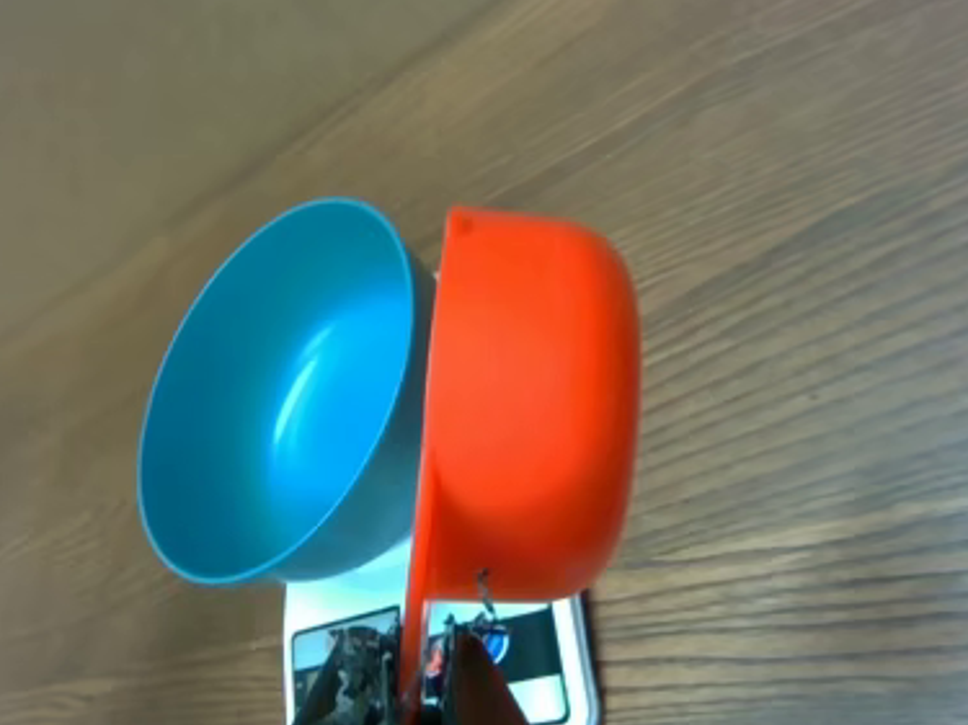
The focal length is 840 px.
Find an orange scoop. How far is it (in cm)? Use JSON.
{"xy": [535, 336], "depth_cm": 9.3}
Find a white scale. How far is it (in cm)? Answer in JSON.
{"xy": [540, 646], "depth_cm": 31.2}
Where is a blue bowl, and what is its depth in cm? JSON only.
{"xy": [282, 421], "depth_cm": 42.2}
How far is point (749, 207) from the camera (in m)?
0.350
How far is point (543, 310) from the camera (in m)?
0.094
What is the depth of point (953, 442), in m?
0.267
